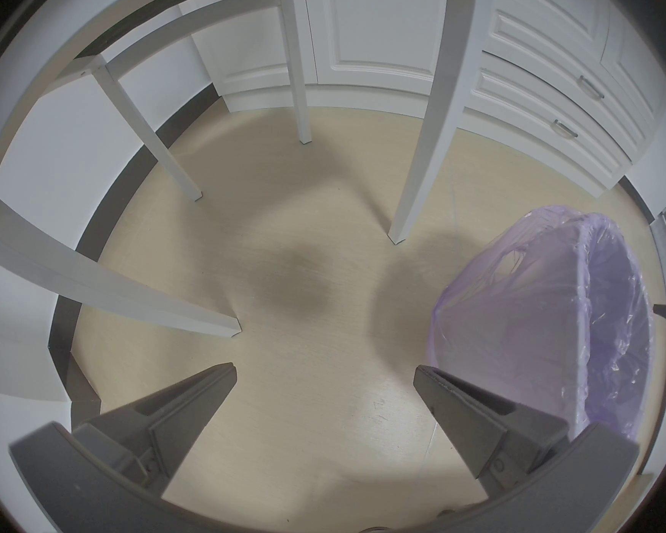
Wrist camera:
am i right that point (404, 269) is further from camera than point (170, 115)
No
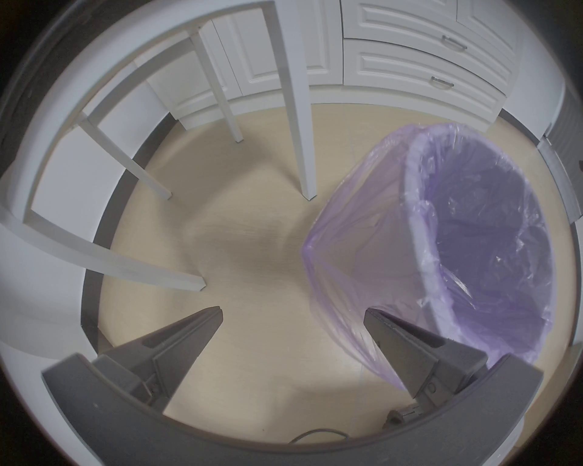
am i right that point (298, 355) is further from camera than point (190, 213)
No
